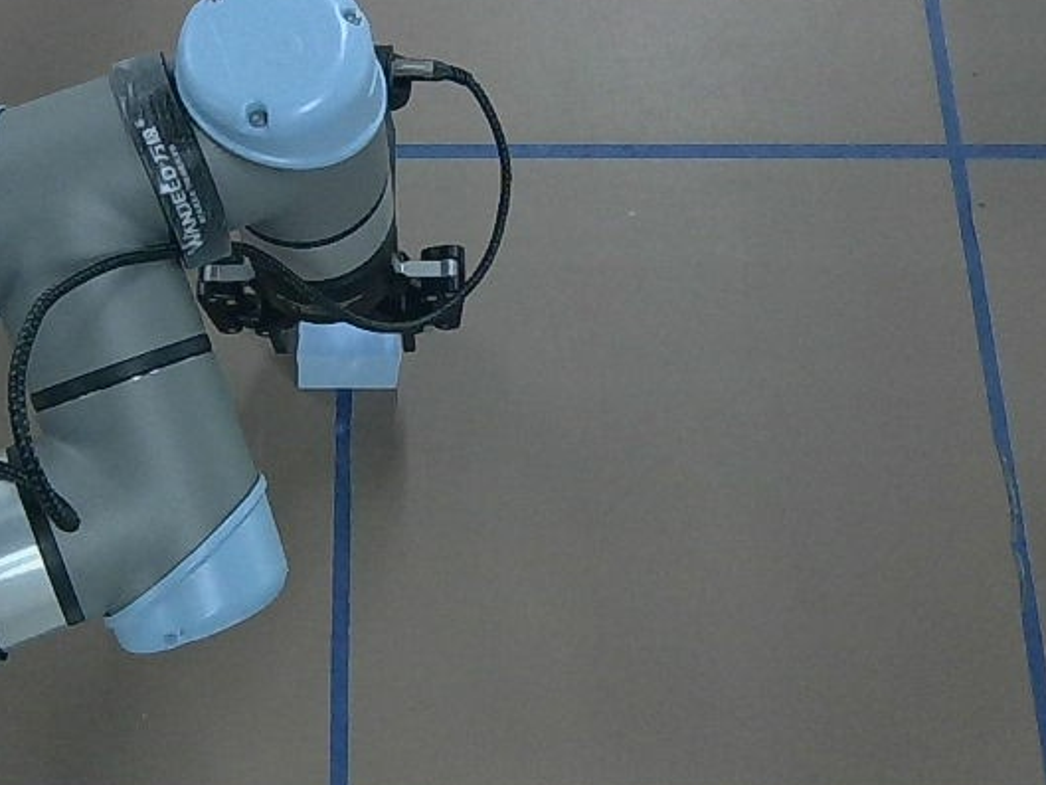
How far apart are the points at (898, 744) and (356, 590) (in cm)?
31.5
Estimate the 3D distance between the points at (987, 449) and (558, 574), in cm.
27.1
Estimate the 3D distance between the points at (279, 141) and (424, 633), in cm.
37.5
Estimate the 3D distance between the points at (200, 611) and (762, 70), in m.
0.586
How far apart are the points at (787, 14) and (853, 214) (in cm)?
15.0
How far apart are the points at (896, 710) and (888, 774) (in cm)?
3.6
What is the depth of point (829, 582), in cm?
80.0
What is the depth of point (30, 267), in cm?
52.7
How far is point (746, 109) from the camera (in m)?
0.911
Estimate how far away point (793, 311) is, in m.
0.861
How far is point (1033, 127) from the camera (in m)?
0.907
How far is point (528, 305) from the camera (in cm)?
86.3
